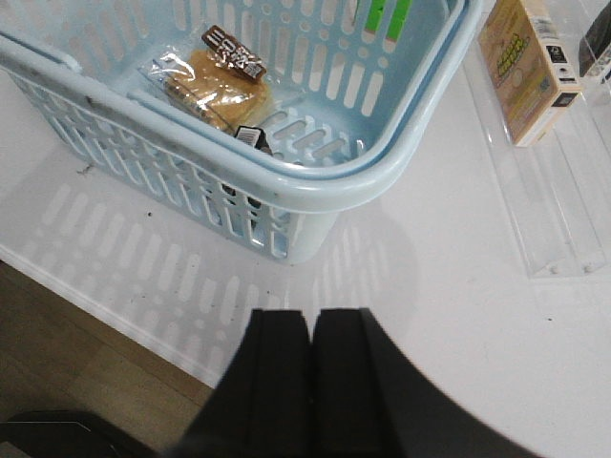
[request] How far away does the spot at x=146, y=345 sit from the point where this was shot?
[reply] 367mm
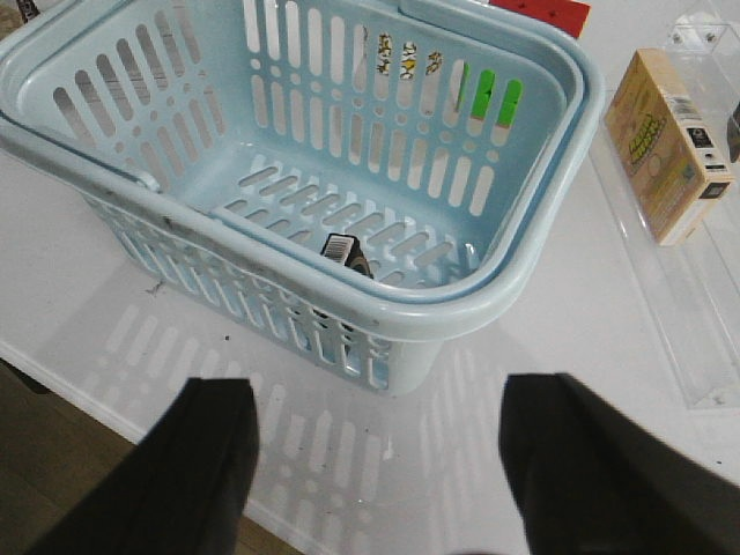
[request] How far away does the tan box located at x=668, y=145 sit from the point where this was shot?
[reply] 462mm
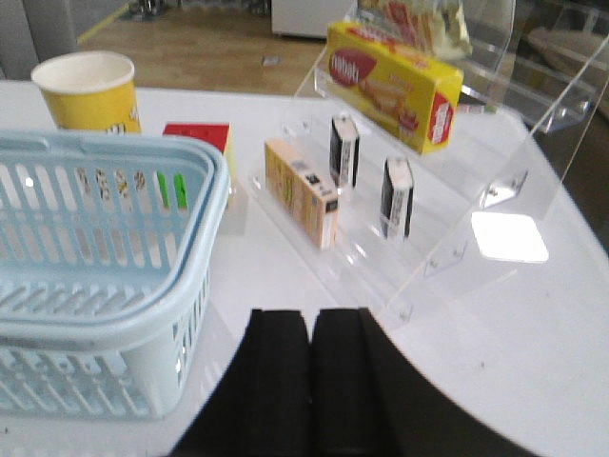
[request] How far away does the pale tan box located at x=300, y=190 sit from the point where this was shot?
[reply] 582mm
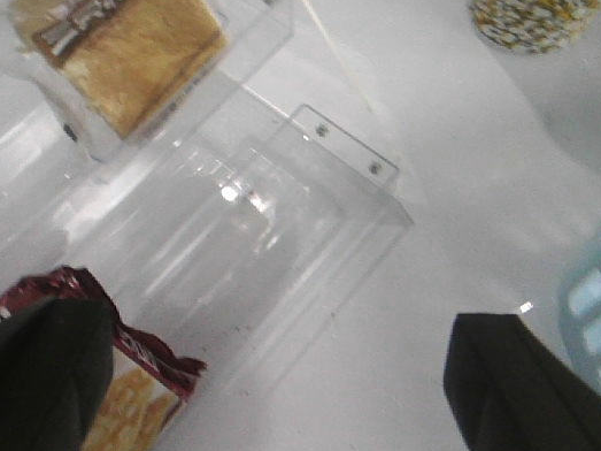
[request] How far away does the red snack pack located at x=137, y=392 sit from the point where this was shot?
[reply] 276mm
